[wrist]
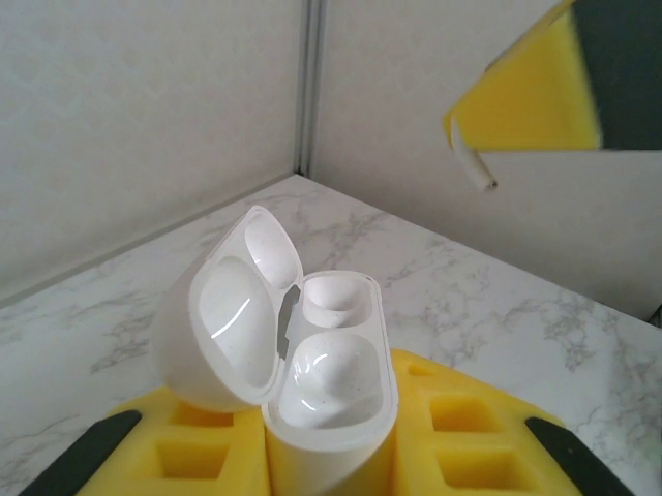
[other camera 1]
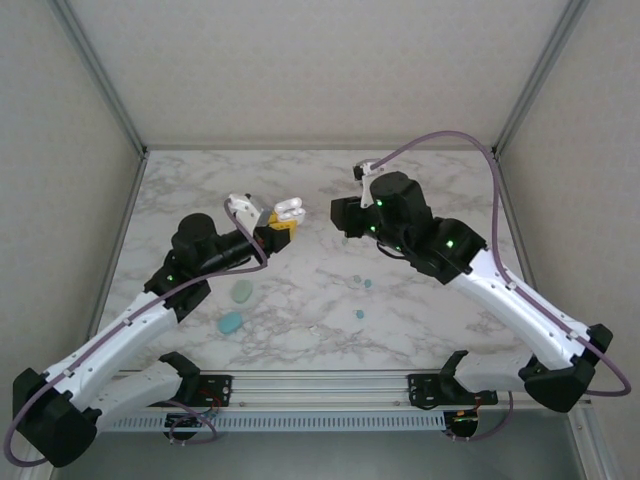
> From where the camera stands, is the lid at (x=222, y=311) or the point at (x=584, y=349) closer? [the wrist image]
lid at (x=222, y=311)
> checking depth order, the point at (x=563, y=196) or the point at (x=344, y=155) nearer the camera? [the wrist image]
point at (x=563, y=196)
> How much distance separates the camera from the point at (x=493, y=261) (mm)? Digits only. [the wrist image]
690
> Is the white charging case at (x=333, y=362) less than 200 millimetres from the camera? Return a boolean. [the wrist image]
True
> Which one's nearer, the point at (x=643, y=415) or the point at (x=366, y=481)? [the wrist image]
point at (x=366, y=481)
